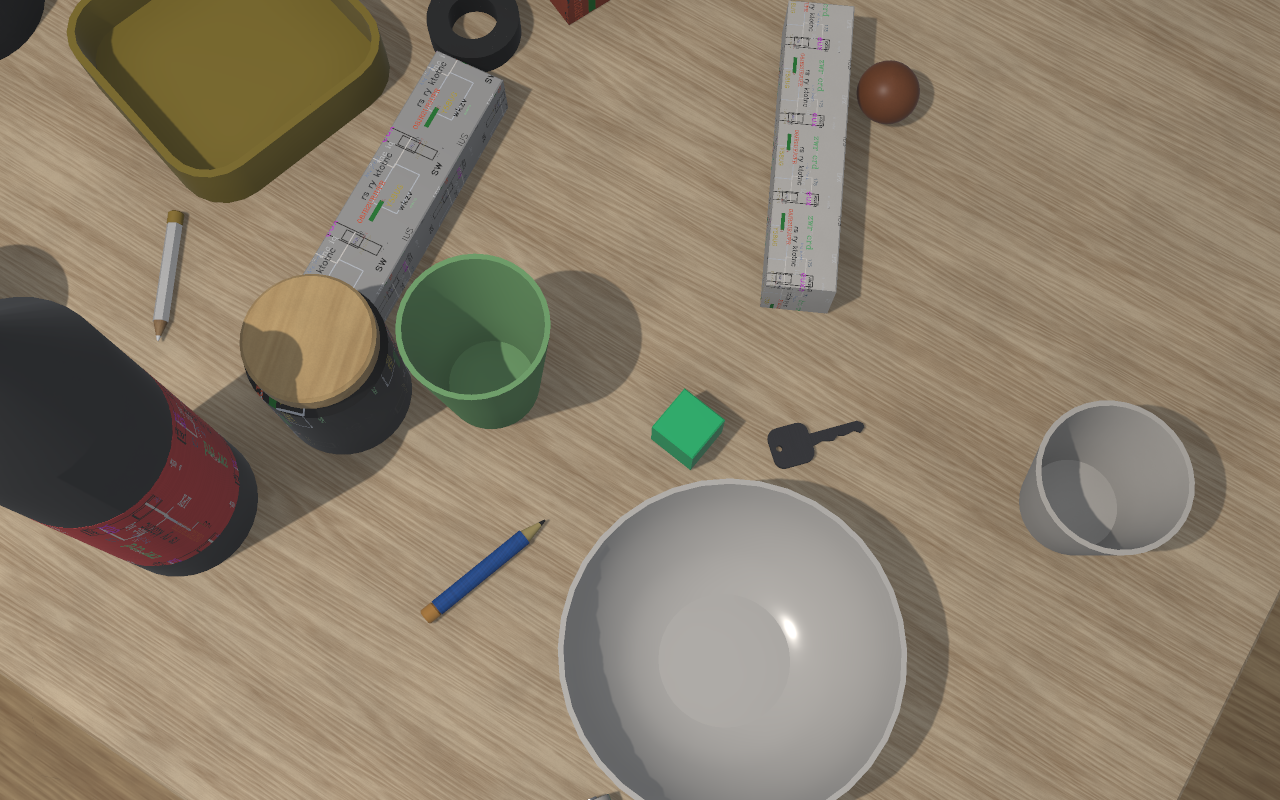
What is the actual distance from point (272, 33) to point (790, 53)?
34.0 cm

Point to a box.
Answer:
[808,158]

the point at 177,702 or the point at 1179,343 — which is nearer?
the point at 177,702

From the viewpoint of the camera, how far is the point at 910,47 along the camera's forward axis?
881 mm

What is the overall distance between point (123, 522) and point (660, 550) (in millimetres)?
288

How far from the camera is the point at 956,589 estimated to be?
2.565 ft

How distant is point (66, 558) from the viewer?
782 mm

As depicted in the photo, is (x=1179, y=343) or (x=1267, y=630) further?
(x=1267, y=630)

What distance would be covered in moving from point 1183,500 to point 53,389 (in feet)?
1.86

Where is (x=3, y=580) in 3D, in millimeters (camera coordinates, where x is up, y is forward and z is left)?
(-106, 778, 373)

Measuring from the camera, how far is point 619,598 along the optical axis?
755 mm

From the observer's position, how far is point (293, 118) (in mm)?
821

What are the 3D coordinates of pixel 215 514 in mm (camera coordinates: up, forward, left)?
(-62, 725, 231)

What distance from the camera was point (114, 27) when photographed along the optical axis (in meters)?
0.88

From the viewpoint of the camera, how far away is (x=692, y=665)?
76.4cm

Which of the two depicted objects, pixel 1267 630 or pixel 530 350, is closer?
pixel 530 350

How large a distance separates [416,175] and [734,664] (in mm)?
350

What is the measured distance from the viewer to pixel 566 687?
0.70m
